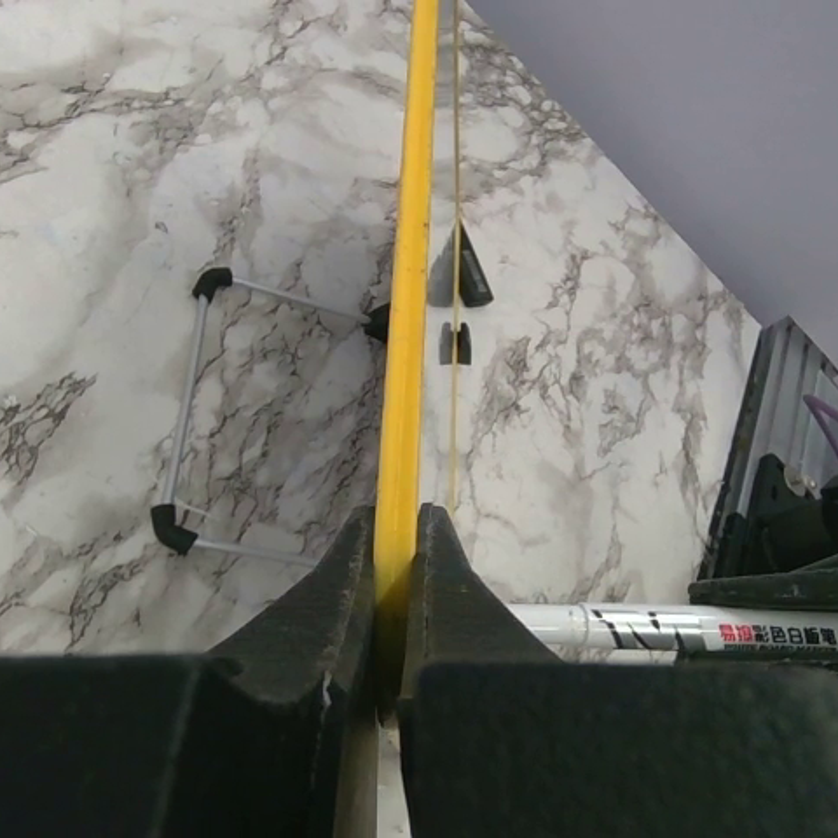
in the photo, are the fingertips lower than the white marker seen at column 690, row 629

No.

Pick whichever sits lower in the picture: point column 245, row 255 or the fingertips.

The fingertips.

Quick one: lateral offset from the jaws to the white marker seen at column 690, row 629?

0.061 m to the right.

